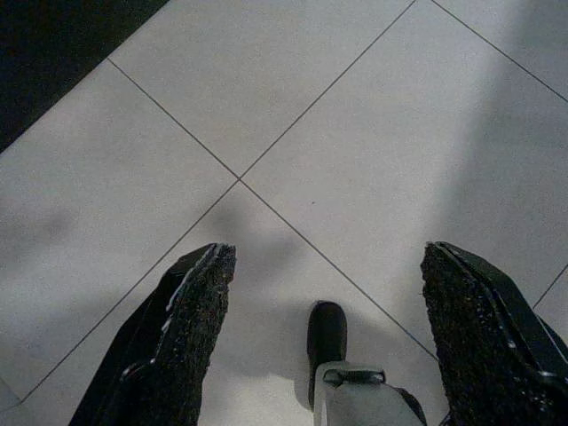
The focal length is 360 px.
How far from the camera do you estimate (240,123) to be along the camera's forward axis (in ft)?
2.394

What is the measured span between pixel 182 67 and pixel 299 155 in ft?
1.034

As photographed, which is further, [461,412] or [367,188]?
[367,188]

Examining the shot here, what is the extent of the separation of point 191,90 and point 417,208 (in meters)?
0.510

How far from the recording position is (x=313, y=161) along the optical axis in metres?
0.708

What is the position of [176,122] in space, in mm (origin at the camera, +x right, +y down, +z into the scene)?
(-223, -188, 743)

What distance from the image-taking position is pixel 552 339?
68 mm

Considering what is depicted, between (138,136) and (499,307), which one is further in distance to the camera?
(138,136)

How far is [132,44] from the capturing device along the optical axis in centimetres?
78.2

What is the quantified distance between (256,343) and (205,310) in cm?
58.8

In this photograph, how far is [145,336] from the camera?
7.0 centimetres

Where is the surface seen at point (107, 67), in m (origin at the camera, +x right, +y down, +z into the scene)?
(-0.383, -0.318, 0.783)

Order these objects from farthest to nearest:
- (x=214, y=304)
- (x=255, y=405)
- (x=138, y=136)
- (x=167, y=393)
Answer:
1. (x=138, y=136)
2. (x=255, y=405)
3. (x=214, y=304)
4. (x=167, y=393)

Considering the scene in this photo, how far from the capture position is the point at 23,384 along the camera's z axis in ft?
2.106

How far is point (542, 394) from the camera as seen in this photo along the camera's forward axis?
0.202 ft

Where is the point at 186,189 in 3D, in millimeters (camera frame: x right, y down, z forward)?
(-192, -49, 713)

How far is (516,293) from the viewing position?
77 mm

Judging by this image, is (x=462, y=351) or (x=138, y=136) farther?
(x=138, y=136)

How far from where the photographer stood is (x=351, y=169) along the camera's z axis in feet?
2.306

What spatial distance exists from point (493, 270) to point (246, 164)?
2.125 ft

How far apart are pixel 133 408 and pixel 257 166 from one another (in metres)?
0.658

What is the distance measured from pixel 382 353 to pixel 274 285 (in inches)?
8.79

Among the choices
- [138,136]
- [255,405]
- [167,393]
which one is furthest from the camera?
[138,136]
